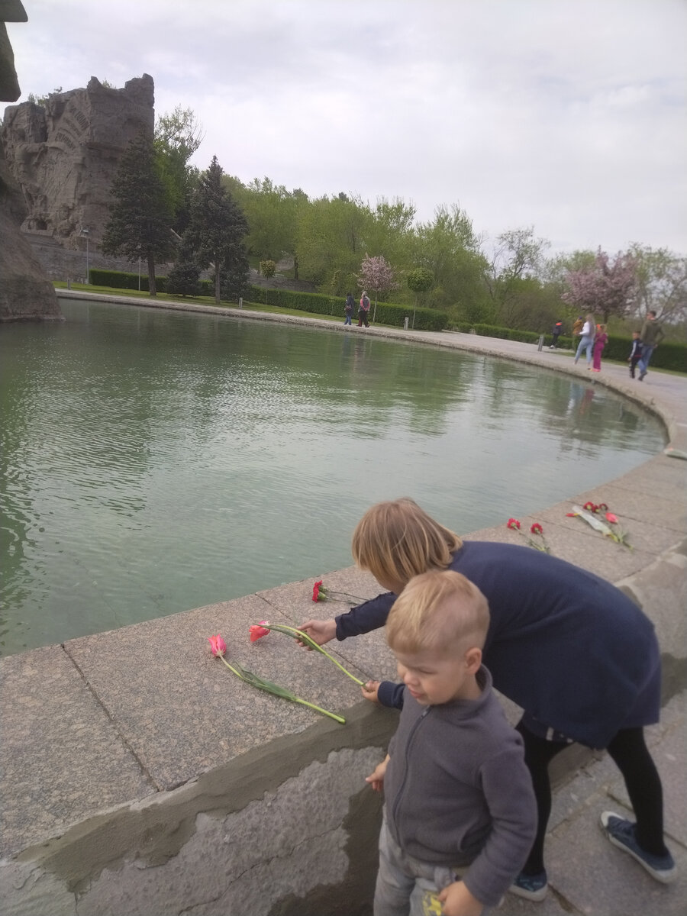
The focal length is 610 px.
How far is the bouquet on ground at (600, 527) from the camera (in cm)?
372.1
